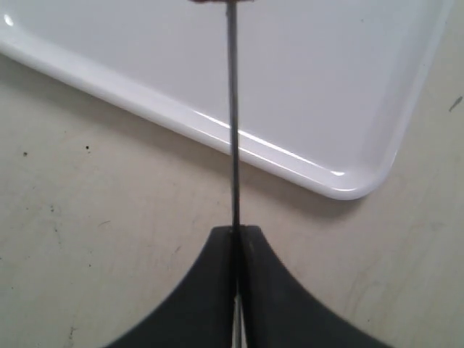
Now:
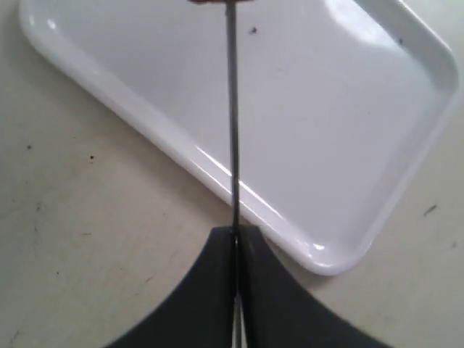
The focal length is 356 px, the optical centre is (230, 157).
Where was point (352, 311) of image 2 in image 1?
[392, 228]
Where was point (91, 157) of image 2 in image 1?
[87, 147]
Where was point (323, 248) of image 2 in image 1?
[344, 173]
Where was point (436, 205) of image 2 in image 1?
[461, 97]
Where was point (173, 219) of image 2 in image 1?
[185, 186]
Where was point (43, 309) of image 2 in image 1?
[87, 301]
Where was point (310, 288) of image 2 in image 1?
[341, 216]
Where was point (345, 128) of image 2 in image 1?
[338, 44]
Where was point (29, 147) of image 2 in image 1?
[25, 154]
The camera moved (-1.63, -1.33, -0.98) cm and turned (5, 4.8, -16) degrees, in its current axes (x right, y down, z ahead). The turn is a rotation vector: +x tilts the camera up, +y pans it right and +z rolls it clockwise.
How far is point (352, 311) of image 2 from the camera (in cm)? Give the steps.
Match in image 1: (392, 228)
Lens distortion: small
Corrected for the turn = (392, 228) rotated by (-5, -4.8, 16) degrees = (332, 296)
Disparity in x = 332 - 352 = -20 px
Pixels from centre = 332 - 230 = 102 px
Depth = (focal length · move right - pixels from centre · move ahead) / disparity = (356 · (-1.63) - 102 · (-0.98)) / (-20) = (-580.28 - (-99.96)) / (-20) = -480.32 / (-20) = 24.0 cm
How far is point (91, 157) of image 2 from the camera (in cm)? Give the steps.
Match in image 1: (87, 147)
Lens distortion: small
Corrected for the turn = (87, 147) rotated by (-5, -4.8, 16) degrees = (56, 133)
Disparity in x = 56 - 91 = -35 px
Pixels from centre = 56 - 230 = -174 px
Depth = (focal length · move right - pixels from centre · move ahead) / disparity = (356 · (-1.63) - (-174) · (-0.98)) / (-35) = (-580.28 - 170.52) / (-35) = -750.8 / (-35) = 21.5 cm
